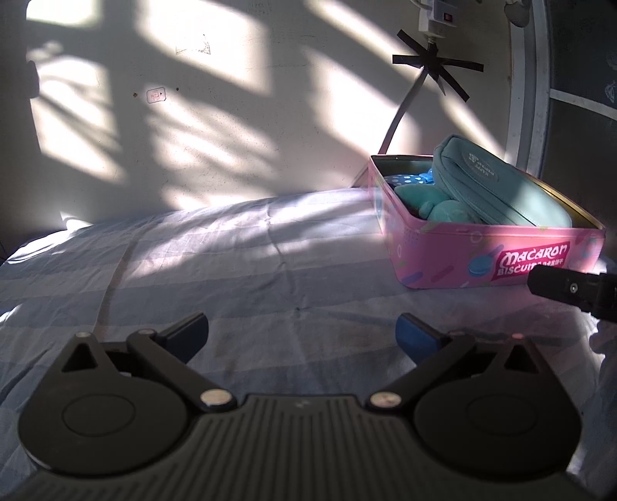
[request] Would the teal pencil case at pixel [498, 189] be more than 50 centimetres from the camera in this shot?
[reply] no
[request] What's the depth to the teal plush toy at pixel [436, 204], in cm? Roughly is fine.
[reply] 29 centimetres
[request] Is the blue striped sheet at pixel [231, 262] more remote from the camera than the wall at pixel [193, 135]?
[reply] no
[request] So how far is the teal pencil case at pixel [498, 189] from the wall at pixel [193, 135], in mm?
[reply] 459 millimetres
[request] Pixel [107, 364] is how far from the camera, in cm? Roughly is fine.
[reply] 6 centimetres
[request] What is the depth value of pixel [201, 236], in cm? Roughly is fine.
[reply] 39 centimetres
